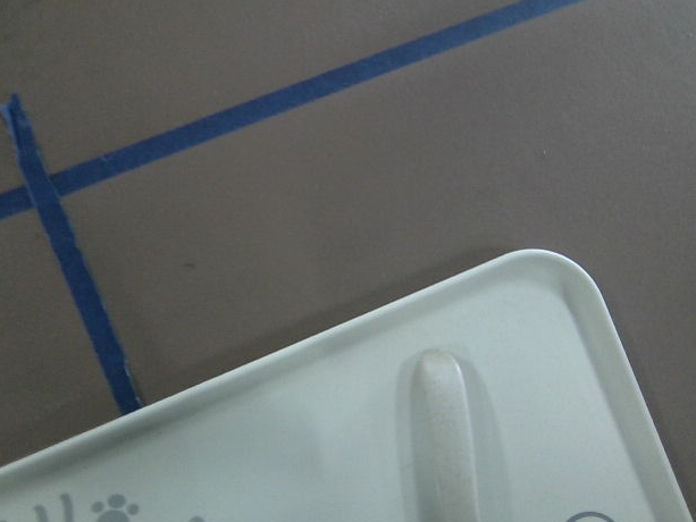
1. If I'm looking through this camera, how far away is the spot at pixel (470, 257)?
Looks like 235 mm.
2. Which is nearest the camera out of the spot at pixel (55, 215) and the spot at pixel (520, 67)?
The spot at pixel (55, 215) is closer to the camera.
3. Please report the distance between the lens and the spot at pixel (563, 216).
244 mm.
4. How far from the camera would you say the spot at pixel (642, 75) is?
Around 256 mm.
